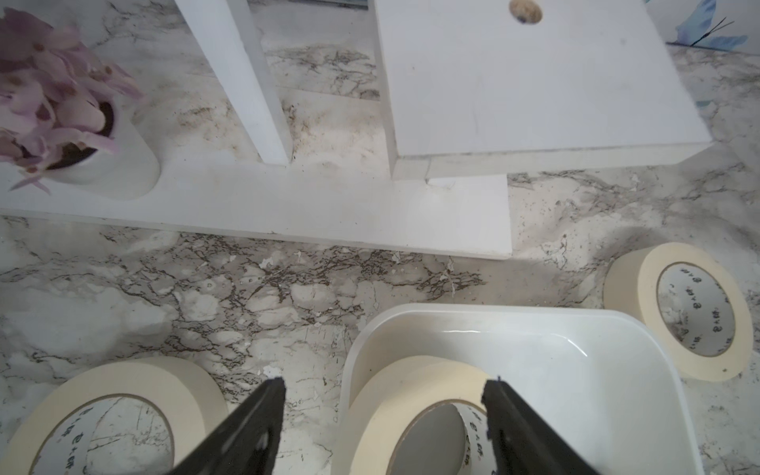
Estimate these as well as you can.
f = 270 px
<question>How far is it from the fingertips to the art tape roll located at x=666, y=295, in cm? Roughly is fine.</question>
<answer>Looks like 34 centimetres.</answer>
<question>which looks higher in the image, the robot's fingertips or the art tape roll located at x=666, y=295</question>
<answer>The art tape roll located at x=666, y=295 is higher in the image.</answer>
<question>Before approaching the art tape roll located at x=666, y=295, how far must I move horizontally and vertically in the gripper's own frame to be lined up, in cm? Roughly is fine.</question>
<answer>Move the gripper 29 centimetres right and 8 centimetres down.</answer>
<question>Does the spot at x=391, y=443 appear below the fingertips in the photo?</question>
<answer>Yes.</answer>
